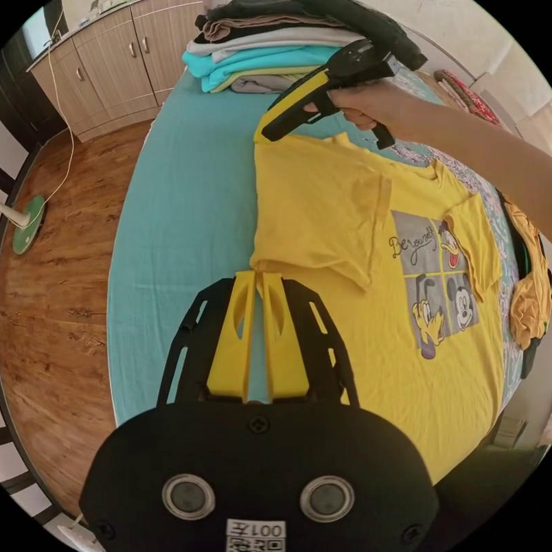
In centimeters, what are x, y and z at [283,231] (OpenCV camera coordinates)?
(0.8, -4.5, 18.9)

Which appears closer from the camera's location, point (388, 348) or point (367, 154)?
point (388, 348)

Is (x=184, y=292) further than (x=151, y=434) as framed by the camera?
Yes

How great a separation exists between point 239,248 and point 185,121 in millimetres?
242

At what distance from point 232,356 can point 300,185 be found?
0.197m

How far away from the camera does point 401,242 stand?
0.210m

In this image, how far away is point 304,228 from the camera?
19.2 cm

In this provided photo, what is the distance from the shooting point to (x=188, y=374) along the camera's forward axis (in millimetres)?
62

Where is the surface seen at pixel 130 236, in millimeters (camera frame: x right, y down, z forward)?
(-157, -43, 170)

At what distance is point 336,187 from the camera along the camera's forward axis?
8.22 inches

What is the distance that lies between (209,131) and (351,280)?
0.270m

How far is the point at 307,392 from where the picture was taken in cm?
6.2

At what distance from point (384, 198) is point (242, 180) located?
17.6cm

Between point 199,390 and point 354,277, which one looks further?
point 354,277

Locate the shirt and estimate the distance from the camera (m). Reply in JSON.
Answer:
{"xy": [371, 298], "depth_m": 0.185}

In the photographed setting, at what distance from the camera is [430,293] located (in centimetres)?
20.1

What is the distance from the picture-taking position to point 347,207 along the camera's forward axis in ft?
0.670

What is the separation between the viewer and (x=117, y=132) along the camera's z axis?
836 millimetres
